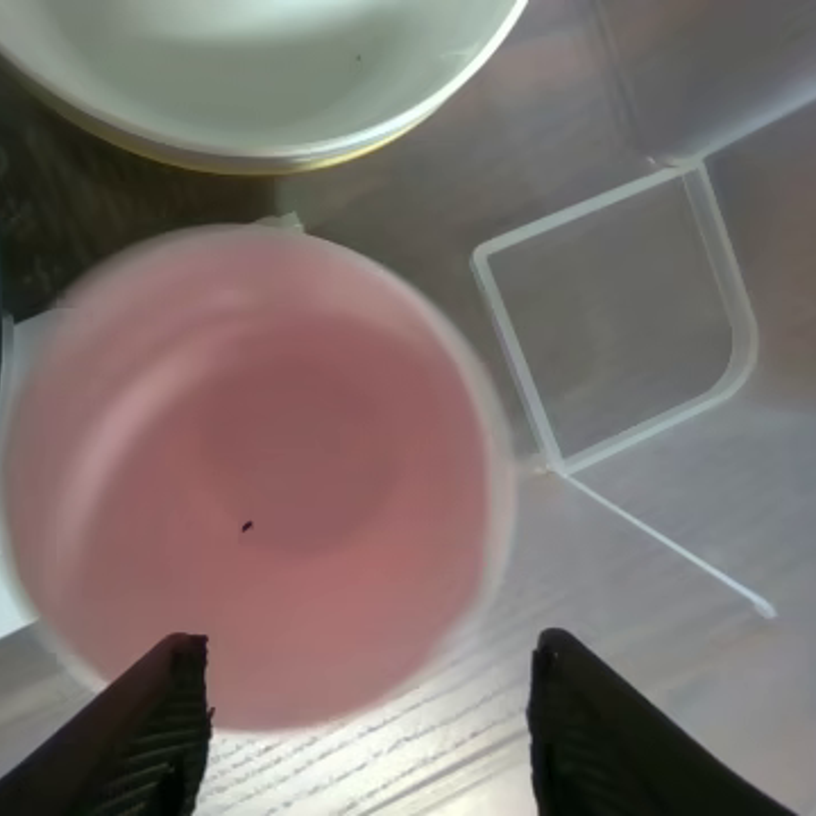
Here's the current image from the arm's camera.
What's the planar correction from the current tool axis to the white bowl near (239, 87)?
Answer: Left by 1.0 inches, up by 2.5 inches
Determine the axial distance between the fingertips and the white bowl.
Answer: About 4.5 inches
